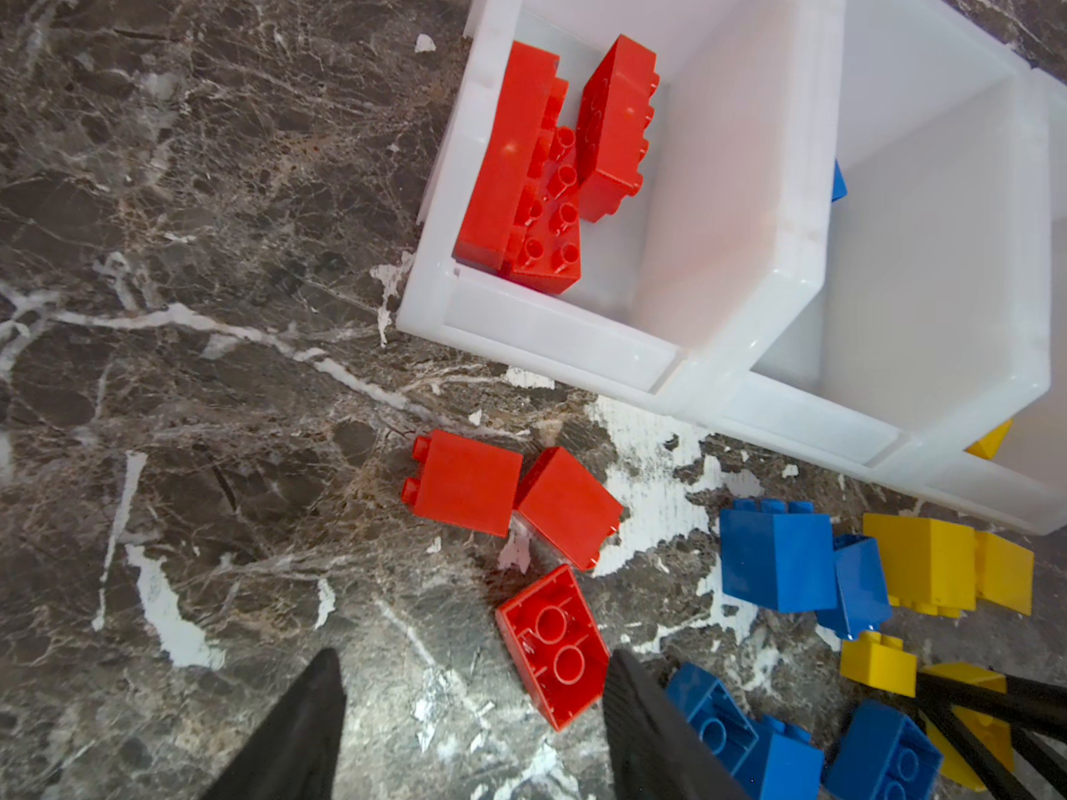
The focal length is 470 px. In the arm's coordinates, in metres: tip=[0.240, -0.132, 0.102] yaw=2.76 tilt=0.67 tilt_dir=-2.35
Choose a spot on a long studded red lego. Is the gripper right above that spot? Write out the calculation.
Long studded red lego: pixel (546, 622)
Where the gripper would land: (394, 581)
Error right in the picture: about 0.058 m
Error up in the picture: about -0.016 m
Picture right, in the arm's axes = (cos(yaw), sin(yaw)) = (cos(2.76), sin(2.76)) = (-0.928, 0.372)
Picture up, in the arm's axes = (-sin(yaw), cos(yaw)) = (-0.372, -0.928)
Move = error right * picture right + error up * picture up = 0.058 * (-0.928, 0.372) + (-0.016) * (-0.372, -0.928) = (-0.048, 0.036) m
Goal = tip + move = (0.240, -0.132) + (-0.048, 0.036) = (0.192, -0.096) m
Distance to move = sqrt((-0.048)^2 + 0.036^2) = 0.060 m
Lined up (within 0.02 m)? 0.060 >= 0.02, so no
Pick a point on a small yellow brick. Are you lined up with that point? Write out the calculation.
Small yellow brick: pixel (877, 663)
Where the gripper would land: (394, 581)
Error right in the picture: about 0.238 m
Error up in the picture: about -0.049 m
Picture right, in the arm's axes = (cos(yaw), sin(yaw)) = (cos(2.76), sin(2.76)) = (-0.928, 0.372)
Picture up, in the arm's axes = (-sin(yaw), cos(yaw)) = (-0.372, -0.928)
Move = error right * picture right + error up * picture up = 0.238 * (-0.928, 0.372) + (-0.049) * (-0.372, -0.928) = (-0.203, 0.134) m
Goal = tip + move = (0.240, -0.132) + (-0.203, 0.134) = (0.037, 0.002) m
Distance to move = sqrt((-0.203)^2 + 0.134^2) = 0.243 m
Lined up (within 0.02 m)? 0.243 >= 0.02, so no
